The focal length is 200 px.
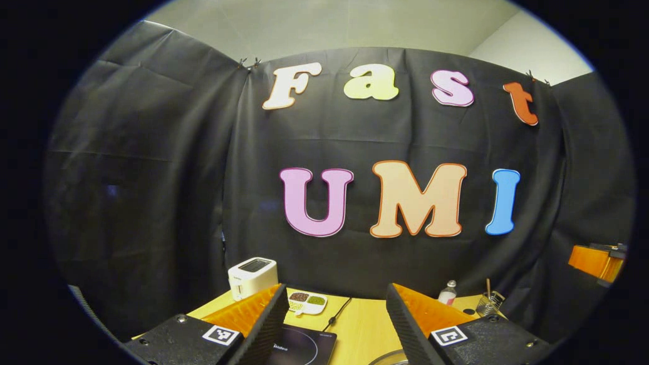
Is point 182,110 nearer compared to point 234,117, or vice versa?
point 182,110

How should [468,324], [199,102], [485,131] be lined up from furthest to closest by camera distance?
[199,102]
[485,131]
[468,324]

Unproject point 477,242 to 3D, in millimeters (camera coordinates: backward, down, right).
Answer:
(-547, 240, 559)

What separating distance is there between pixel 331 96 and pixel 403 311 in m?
0.845

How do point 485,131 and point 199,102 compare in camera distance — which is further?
point 199,102

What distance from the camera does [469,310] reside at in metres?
0.482

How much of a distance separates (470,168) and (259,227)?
2.951 ft

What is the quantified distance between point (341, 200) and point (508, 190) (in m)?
0.646

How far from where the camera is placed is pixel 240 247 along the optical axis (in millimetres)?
874

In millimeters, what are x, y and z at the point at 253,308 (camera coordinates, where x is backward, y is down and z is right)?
(-96, 88, -46)

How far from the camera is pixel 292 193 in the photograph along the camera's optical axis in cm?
80.2

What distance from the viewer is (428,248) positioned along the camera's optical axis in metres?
0.610

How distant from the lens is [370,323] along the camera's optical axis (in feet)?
1.750

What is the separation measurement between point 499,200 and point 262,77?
4.200 feet

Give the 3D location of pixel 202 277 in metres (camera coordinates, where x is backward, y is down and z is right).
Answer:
(-0.765, 0.523, -0.629)

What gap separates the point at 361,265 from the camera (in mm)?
691

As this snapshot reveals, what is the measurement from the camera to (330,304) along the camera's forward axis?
659mm

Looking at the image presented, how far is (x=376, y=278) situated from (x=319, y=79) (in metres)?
0.988

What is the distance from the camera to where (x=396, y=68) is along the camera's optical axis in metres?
0.678

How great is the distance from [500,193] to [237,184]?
112.4cm

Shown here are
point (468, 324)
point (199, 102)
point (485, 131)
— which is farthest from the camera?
point (199, 102)

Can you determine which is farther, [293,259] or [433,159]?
[293,259]

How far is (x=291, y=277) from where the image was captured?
2.579ft
